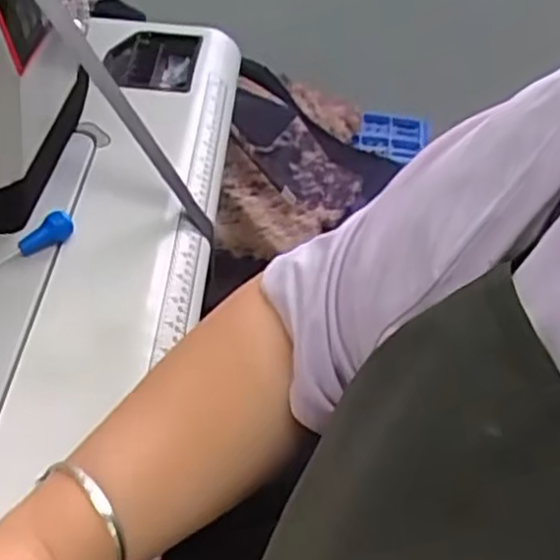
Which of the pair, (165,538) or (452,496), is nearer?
(452,496)

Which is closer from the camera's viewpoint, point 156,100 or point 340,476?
point 340,476

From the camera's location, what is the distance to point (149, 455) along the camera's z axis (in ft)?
1.210

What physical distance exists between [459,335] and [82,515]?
0.214m

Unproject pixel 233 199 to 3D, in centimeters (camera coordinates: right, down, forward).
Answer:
(-6.6, -11.3, 104.5)

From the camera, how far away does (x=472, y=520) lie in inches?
9.47

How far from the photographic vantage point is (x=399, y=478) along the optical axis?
25.9 centimetres

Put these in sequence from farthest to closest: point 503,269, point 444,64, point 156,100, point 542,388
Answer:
point 444,64
point 156,100
point 503,269
point 542,388

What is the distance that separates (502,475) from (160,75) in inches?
25.31

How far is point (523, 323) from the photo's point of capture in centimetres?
25.6

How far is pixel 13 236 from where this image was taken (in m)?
0.584

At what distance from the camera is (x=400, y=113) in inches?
52.22

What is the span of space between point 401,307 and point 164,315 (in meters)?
0.282

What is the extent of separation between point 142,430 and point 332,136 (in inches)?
37.65

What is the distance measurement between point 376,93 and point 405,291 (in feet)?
3.340

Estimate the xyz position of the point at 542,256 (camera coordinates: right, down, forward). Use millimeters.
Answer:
(89, -8, 262)

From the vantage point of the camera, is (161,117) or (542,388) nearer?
(542,388)

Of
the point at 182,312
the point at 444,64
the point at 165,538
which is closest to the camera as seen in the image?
the point at 165,538

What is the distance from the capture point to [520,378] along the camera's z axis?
9.80 inches

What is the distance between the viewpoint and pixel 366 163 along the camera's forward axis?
1.237 metres

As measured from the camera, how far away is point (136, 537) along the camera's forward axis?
1.202ft

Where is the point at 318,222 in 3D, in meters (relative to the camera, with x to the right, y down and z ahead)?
(0.053, -0.081, 1.076)

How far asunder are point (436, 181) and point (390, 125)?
1.030 meters
